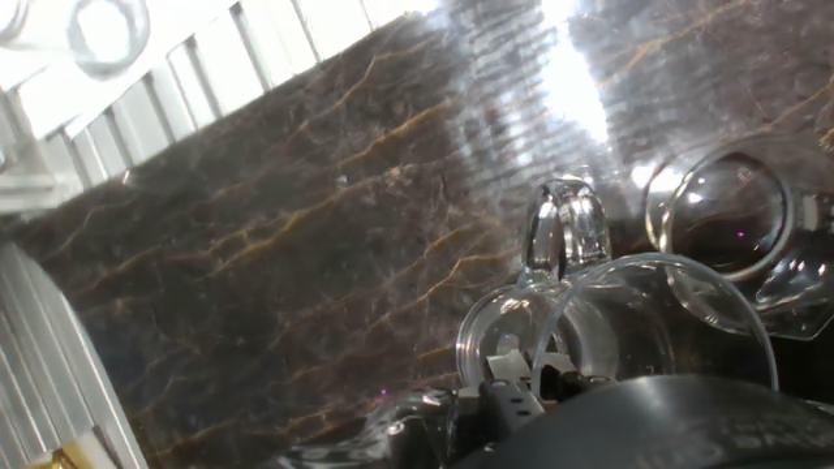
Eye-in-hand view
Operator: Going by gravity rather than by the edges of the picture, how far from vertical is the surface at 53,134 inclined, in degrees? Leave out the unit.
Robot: 87
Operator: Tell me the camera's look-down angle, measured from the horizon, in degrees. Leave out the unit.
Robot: 73
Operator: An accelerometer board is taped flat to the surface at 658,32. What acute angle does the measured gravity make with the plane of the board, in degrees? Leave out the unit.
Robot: 90
